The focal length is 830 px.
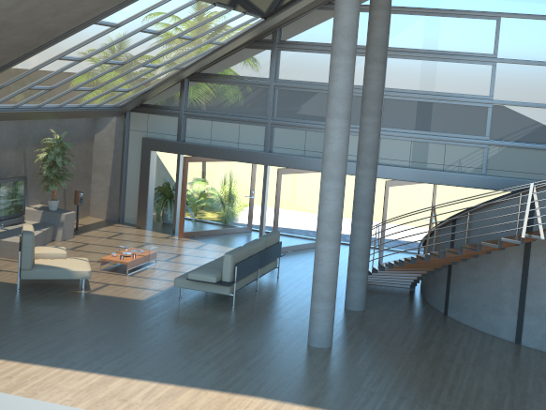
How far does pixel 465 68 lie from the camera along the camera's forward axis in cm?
1765

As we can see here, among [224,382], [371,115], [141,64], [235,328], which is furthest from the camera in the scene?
[141,64]

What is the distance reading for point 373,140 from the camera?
14.4 m

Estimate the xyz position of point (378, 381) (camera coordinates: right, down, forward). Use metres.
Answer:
(1.45, 2.39, 11.42)

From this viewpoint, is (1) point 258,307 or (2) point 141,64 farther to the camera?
(2) point 141,64

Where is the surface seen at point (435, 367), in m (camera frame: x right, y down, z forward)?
(2.37, 2.35, 12.13)

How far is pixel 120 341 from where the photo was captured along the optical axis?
40.7ft

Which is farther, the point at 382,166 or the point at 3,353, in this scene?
the point at 382,166

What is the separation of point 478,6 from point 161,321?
31.3ft

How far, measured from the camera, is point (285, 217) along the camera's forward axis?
63.0ft

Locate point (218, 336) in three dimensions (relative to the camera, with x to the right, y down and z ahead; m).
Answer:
(-0.82, 2.00, 12.91)

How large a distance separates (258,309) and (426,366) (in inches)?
138

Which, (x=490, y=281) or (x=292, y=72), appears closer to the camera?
(x=490, y=281)

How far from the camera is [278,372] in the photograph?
37.7 ft

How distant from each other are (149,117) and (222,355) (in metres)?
10.1

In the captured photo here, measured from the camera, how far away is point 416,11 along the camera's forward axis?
17745mm

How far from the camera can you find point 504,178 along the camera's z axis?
17.5 m

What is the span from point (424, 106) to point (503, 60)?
194 centimetres

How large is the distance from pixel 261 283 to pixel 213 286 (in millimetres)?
1887

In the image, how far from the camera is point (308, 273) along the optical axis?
17.5 metres

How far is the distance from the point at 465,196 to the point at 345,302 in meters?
18.5

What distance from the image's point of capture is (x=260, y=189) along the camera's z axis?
29851mm

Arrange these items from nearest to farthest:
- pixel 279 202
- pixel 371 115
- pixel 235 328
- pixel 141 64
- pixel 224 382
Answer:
pixel 224 382, pixel 235 328, pixel 371 115, pixel 141 64, pixel 279 202
